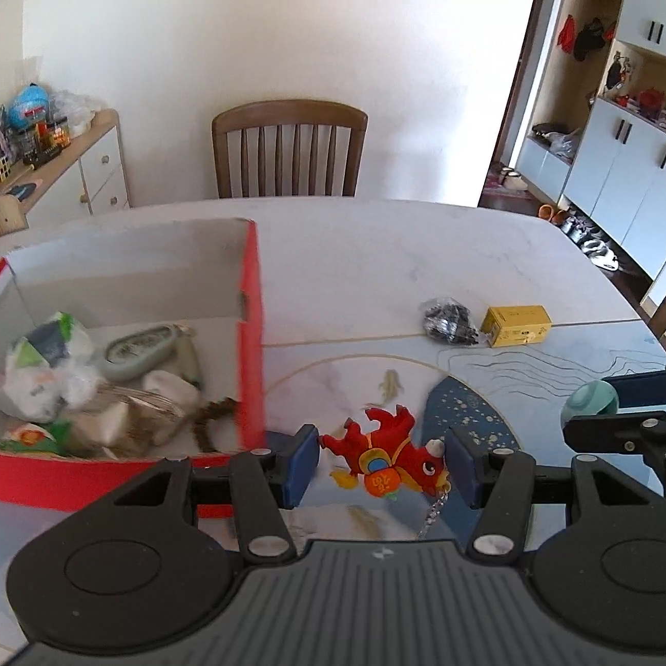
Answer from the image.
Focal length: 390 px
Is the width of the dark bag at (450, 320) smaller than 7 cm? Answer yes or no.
yes
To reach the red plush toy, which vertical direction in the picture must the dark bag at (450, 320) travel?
down
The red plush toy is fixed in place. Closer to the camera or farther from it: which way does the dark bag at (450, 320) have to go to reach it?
closer
